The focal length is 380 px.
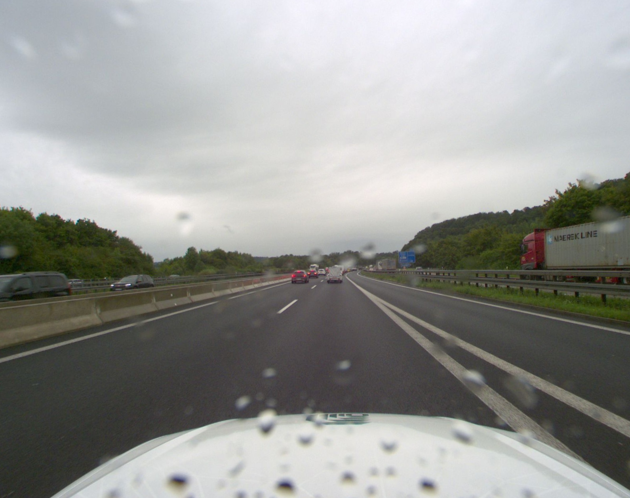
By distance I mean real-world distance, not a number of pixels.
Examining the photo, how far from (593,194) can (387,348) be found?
131 ft

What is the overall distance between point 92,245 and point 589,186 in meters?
86.2

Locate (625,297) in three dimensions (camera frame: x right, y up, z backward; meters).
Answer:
(10.70, -1.64, -12.66)

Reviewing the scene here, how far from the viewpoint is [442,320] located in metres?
10.8

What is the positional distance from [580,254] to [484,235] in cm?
4754

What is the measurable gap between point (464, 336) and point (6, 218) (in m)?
63.2

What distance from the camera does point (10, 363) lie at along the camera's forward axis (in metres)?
6.81

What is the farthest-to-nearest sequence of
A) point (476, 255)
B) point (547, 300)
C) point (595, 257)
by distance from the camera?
point (476, 255) > point (595, 257) > point (547, 300)

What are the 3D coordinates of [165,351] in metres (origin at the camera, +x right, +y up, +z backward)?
(-2.85, -1.95, -7.43)

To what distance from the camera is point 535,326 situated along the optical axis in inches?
372

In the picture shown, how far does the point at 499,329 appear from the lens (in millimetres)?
9143

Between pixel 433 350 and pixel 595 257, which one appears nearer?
pixel 433 350

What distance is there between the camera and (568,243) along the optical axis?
22902mm

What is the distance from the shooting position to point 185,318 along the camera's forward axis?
12416mm

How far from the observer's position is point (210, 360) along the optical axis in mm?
6548

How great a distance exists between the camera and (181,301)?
1733 centimetres

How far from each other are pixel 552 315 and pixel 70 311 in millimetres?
14059

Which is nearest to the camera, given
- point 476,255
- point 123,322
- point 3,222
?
point 123,322

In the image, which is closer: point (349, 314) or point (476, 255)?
point (349, 314)

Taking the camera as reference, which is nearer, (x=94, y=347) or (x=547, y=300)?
(x=94, y=347)

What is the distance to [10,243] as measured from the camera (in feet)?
168

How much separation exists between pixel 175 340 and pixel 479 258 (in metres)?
66.1

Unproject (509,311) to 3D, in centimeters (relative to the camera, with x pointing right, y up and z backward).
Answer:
(669, -212, -1274)
